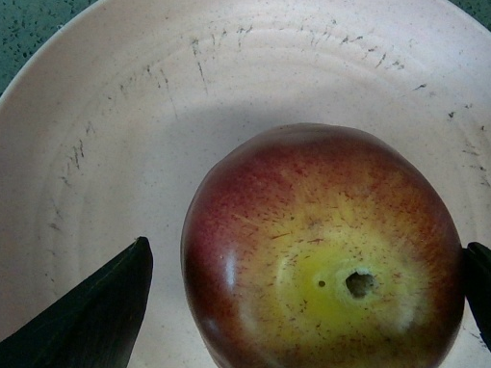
If this photo were flipped horizontally, which side would the apple be on, right or left?
left
Which way should the apple slide to reach the nearer side edge of the photo, right or left?
right
